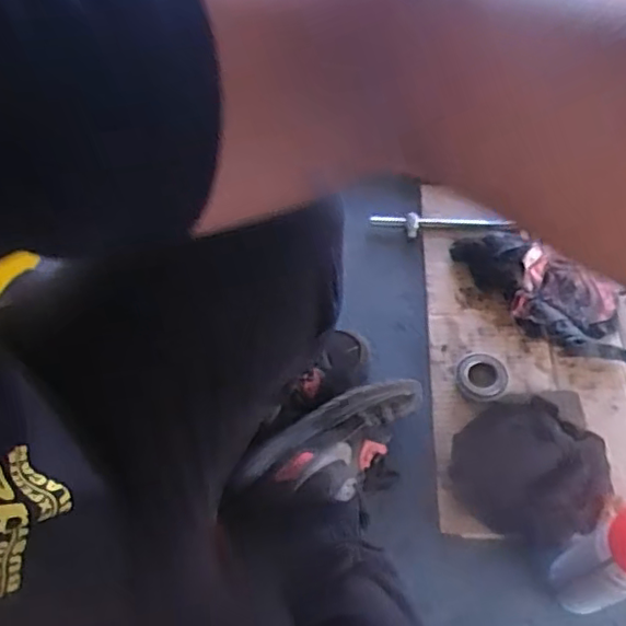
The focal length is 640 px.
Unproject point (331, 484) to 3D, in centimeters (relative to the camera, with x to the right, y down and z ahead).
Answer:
(2.0, 19.0, 70.9)

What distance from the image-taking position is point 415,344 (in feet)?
3.017

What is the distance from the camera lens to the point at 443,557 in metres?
0.750

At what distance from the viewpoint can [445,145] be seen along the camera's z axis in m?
0.247

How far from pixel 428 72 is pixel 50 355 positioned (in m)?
0.370

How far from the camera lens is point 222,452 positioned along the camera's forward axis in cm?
53.5

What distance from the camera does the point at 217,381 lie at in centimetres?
50.8

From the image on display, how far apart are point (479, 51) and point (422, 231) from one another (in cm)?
79.6

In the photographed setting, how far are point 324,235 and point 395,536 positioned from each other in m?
0.468

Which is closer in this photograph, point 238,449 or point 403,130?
point 403,130

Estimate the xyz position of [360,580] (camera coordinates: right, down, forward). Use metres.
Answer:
(0.047, 0.262, 0.624)

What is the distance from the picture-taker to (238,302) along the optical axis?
0.471m

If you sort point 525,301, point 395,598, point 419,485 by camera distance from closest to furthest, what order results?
1. point 395,598
2. point 419,485
3. point 525,301

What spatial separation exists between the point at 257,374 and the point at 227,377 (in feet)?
0.080

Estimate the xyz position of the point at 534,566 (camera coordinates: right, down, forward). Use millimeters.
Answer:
(255, 291, 733)

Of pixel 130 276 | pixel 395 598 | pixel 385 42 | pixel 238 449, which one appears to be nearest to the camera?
pixel 385 42

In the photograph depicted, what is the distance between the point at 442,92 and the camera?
239mm

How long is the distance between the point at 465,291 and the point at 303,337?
0.512 metres

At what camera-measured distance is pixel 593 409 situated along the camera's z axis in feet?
2.801

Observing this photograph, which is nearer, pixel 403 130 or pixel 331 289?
pixel 403 130

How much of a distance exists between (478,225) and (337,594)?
24.36 inches

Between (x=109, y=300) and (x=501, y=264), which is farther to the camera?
(x=501, y=264)

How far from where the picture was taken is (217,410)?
51.9 cm
